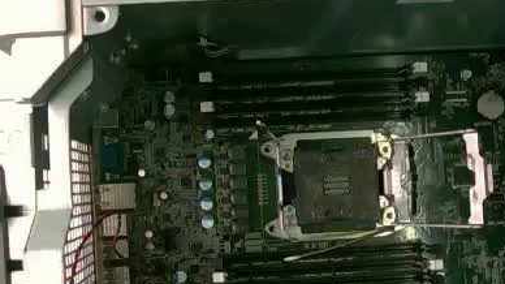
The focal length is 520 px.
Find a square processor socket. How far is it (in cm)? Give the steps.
Pixel: (336, 170)
Edges: (335, 138), (335, 229)
Apparent size = 229 - 138 = 91 px
True size ~ 6.4 cm
Distance = focal length * true size / apparent size = 520 * 6.4 / 91 = 36.6 cm
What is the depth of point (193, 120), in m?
0.361
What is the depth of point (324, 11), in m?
0.244
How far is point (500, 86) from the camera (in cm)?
36.9
